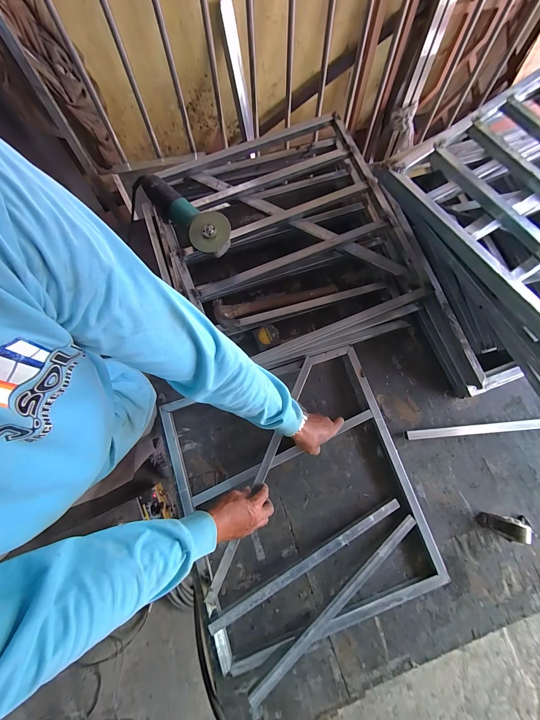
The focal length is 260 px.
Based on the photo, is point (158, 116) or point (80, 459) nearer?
point (80, 459)

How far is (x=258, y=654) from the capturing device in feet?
1.68

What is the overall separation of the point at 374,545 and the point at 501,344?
0.50 m

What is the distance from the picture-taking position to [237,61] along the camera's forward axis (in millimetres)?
816

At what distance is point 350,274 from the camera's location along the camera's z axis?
722 millimetres

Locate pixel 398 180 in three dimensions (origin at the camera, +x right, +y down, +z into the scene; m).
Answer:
(0.240, -0.335, 0.481)

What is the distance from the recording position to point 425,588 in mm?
543

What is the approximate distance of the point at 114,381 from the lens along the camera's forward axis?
49.4 centimetres

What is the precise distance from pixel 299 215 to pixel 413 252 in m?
0.30

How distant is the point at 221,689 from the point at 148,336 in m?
0.72

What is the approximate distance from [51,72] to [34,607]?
1110 mm

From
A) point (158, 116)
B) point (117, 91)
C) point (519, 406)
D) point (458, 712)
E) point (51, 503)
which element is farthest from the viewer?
point (458, 712)

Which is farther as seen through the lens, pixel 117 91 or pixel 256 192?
pixel 117 91

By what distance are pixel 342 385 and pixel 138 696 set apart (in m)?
1.54

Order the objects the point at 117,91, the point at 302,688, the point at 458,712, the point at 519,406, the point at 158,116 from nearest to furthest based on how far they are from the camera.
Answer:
the point at 302,688, the point at 519,406, the point at 117,91, the point at 158,116, the point at 458,712

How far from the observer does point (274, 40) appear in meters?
0.78

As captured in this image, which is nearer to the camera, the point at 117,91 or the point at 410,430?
the point at 410,430

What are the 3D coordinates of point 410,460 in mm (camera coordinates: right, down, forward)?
(335, 240, 615)

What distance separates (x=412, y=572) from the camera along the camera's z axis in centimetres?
56.3

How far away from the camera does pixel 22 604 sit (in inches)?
10.30

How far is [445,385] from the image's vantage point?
0.66 m

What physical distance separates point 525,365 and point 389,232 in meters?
0.41

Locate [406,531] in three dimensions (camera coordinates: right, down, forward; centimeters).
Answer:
(29.7, 37.3, 56.0)
